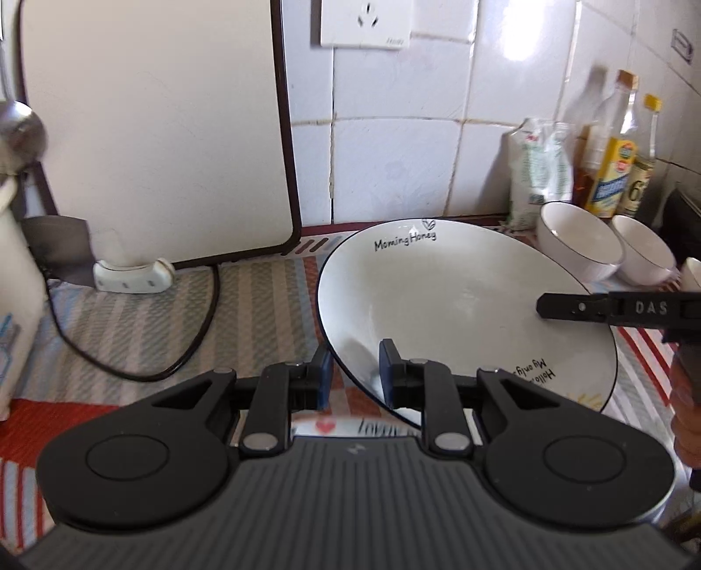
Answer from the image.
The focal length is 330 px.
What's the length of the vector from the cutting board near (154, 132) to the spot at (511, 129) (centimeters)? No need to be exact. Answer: ~39cm.
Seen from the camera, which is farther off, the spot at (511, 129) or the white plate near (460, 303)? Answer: The spot at (511, 129).
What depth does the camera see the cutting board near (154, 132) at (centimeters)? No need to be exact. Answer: ~23cm.
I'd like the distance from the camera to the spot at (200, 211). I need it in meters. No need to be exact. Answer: ~0.28m.
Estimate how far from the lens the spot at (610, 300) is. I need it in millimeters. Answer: ~147mm.
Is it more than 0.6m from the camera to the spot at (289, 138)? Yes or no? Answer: No.
